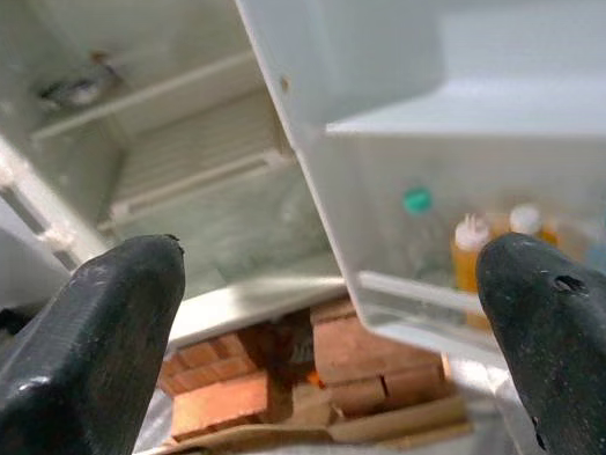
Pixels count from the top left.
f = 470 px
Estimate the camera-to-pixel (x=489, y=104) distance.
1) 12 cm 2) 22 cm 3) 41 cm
3

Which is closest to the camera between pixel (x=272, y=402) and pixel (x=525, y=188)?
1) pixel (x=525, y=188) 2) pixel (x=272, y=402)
1

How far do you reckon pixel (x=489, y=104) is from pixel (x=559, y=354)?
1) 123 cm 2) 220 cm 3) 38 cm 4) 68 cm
3

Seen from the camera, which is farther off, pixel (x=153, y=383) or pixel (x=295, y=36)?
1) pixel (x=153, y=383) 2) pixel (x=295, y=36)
2

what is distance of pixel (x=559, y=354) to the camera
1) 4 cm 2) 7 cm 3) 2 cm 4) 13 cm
2

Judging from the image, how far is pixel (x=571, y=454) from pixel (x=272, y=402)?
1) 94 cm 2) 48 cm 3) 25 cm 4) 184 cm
1

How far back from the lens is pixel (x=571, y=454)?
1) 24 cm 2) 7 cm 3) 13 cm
2

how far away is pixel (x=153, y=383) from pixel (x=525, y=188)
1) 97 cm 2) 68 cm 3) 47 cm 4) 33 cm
3

